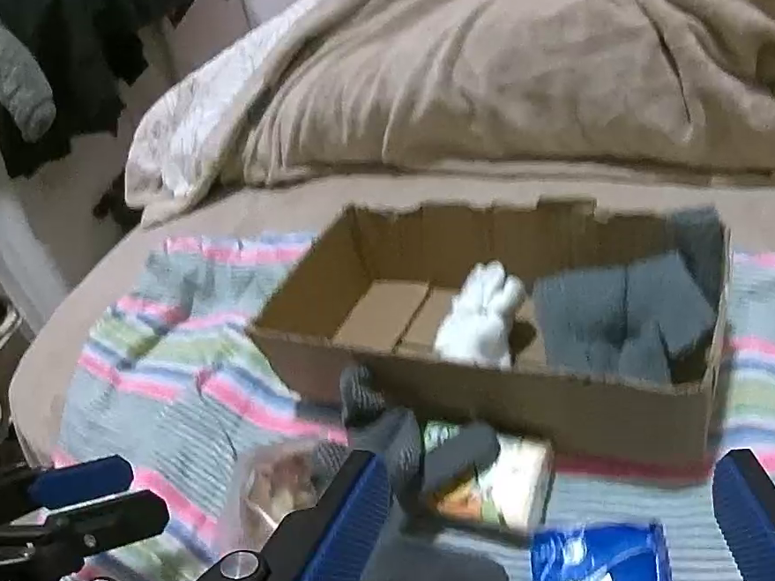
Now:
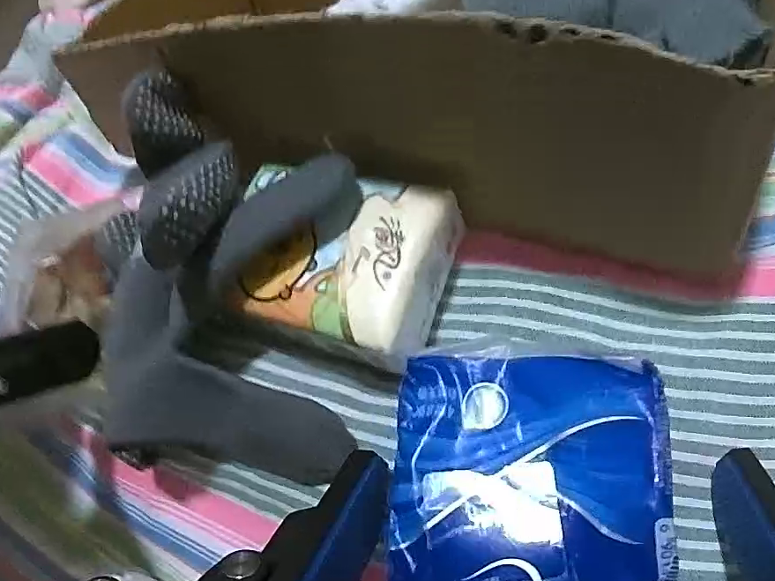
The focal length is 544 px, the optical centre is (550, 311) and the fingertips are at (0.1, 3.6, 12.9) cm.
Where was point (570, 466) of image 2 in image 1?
[618, 576]
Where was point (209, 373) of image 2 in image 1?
[422, 545]
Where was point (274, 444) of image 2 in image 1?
out of view
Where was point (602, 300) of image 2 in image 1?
[631, 489]
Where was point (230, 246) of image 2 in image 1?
[431, 478]
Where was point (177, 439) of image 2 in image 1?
out of view
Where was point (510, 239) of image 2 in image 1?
[579, 459]
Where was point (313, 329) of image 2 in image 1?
[481, 519]
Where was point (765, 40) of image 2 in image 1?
[712, 335]
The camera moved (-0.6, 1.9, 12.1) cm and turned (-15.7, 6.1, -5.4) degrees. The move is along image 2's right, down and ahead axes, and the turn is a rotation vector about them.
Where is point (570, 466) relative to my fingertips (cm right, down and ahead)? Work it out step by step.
Same point in image 1: (618, 576)
Lens distortion: too large to triangulate
Depth ≈ 10.2 cm
Right of the camera = (x − centre x) × depth / focal length = (570 − 550) × 10.2 / 544 = 0.4 cm
Down from the camera = (y − centre y) × depth / focal length = (466 − 311) × 10.2 / 544 = 2.9 cm
From the fingertips = (right, down, depth) − fingertips = (0.4, 2.9, 10.2) − (0.1, 3.6, 12.9) = (0.3, -0.7, -2.7) cm
Would the fingertips close on that exact spot? maybe
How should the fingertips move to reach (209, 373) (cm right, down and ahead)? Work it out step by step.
Same point in image 1: (422, 545)
Lens distortion: too large to triangulate
Depth ≈ 11.2 cm
Right of the camera ≈ -8.2 cm
Down from the camera ≈ 1.5 cm
From the fingertips = (right, down, depth) − fingertips = (-8.2, 1.5, 11.2) − (0.1, 3.6, 12.9) = (-8.3, -2.1, -1.7) cm
Would the fingertips close on that exact spot? no
